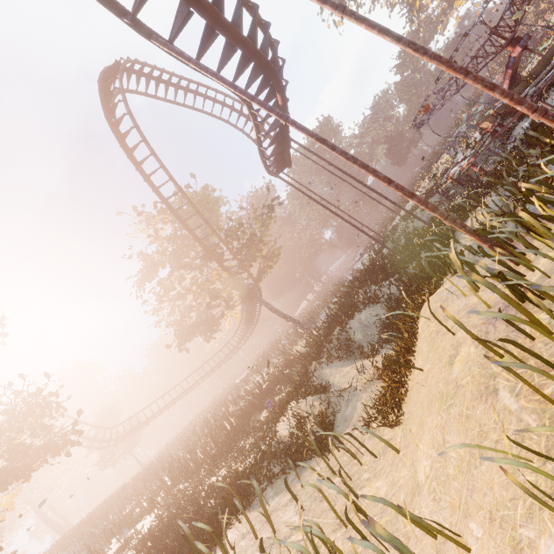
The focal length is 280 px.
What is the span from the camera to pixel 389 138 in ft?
181

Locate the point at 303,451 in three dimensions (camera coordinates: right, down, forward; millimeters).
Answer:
(766, 4965, 8022)

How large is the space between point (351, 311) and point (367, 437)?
21.9 ft

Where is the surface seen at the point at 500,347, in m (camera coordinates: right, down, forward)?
(2.46, 0.78, 3.09)

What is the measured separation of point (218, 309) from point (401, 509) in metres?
54.7

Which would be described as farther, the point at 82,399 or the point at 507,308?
the point at 82,399

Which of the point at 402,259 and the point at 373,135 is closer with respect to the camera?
the point at 402,259

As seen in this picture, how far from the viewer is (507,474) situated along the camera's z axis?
203cm

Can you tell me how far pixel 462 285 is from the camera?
21.5 ft

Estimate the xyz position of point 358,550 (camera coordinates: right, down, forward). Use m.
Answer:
(1.26, 4.19, 4.30)

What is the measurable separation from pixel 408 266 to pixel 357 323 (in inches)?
168

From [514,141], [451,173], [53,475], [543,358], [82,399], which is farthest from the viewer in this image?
[82,399]

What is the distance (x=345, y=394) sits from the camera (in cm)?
915

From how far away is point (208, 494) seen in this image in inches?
395

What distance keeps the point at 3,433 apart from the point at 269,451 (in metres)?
13.5

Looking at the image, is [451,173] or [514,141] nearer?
[514,141]

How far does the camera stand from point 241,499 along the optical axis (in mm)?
7896

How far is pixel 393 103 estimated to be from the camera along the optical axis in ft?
230

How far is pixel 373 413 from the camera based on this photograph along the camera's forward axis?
7.02 metres

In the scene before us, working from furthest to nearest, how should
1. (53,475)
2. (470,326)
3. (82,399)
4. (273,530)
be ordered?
(82,399) → (53,475) → (273,530) → (470,326)

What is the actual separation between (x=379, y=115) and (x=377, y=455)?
3221 inches

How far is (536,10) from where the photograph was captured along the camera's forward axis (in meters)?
32.8

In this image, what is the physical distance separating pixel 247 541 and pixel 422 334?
20.1 feet
